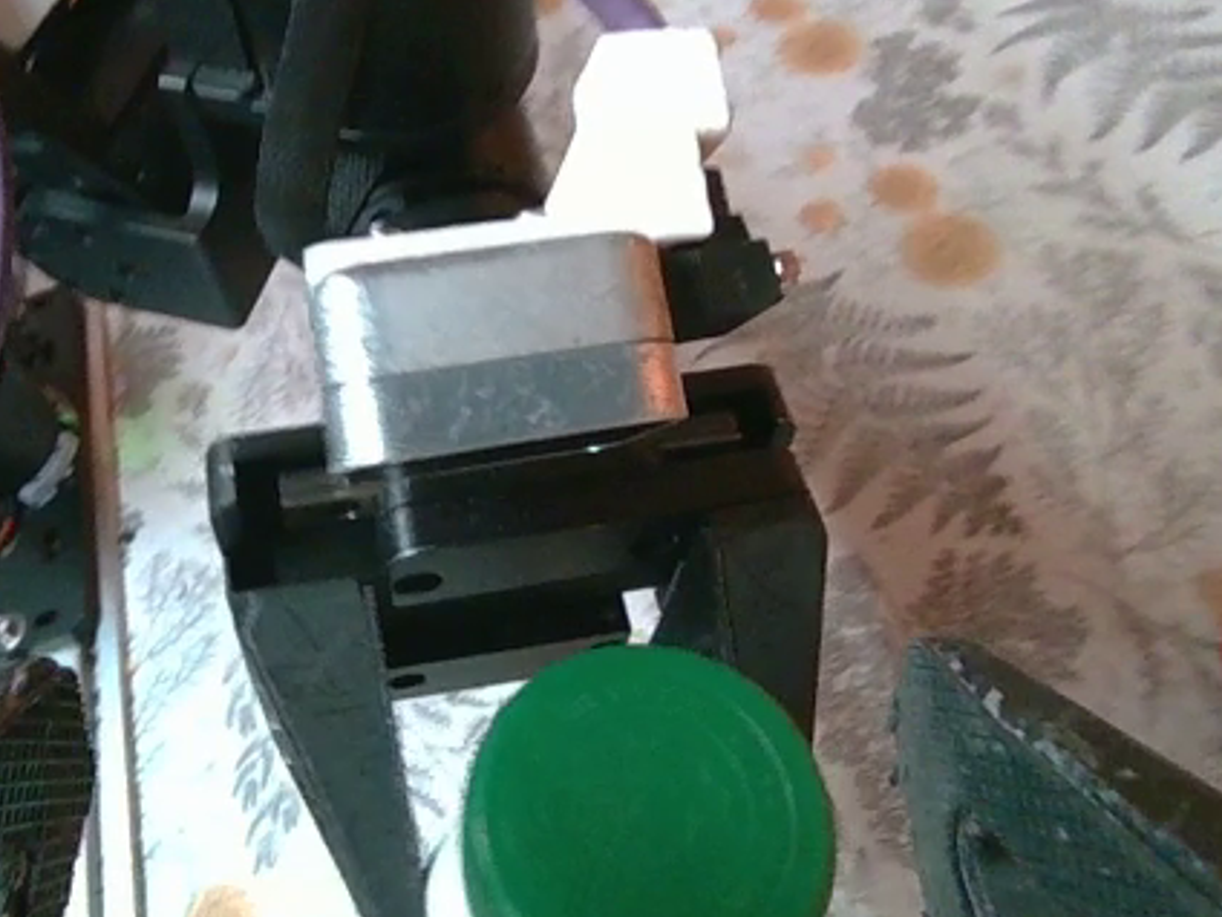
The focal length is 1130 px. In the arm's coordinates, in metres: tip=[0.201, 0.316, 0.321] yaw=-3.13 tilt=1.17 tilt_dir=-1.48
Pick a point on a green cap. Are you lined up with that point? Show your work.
Green cap: pixel (647, 840)
Where the gripper would land, going straight down: (538, 794)
Gap right in the picture ≈ 0.011 m
Gap up in the picture ≈ -0.004 m
Picture right, in the arm's axes = (cos(yaw), sin(yaw)) = (cos(-3.13), sin(-3.13)) = (-1.000, -0.012)
Picture up, in the arm's axes = (-sin(yaw), cos(yaw)) = (0.012, -1.000)
Move = gap right · picture right + gap up · picture up = 0.011 · (-1.000, -0.012) + (-0.004) · (0.012, -1.000) = (-0.011, 0.004) m
Goal = tip + move = (0.201, 0.316) + (-0.011, 0.004) = (0.190, 0.320) m
Distance to move = √((-0.011)² + 0.004²) = 0.012 m
Lined up (within 0.02 m)? 0.012 < 0.02, so yes
